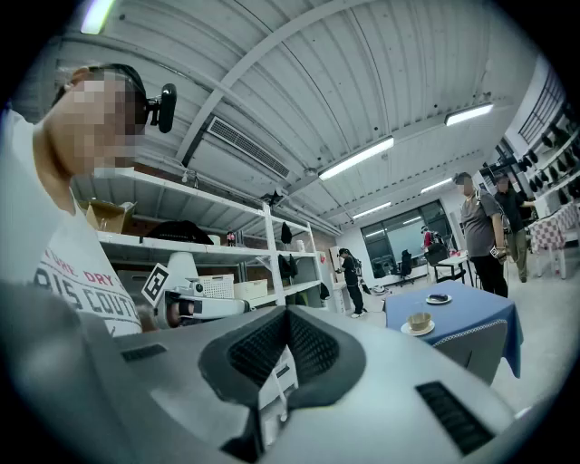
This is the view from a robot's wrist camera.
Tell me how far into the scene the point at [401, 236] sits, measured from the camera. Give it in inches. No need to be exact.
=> Around 169 in.
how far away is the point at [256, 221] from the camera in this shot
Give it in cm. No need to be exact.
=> Looks like 155 cm.
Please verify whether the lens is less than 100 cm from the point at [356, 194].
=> no
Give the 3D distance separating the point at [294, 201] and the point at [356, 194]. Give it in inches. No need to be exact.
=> ~68 in
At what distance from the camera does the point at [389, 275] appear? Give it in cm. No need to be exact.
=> I'd estimate 430 cm.
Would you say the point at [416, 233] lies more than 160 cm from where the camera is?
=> yes
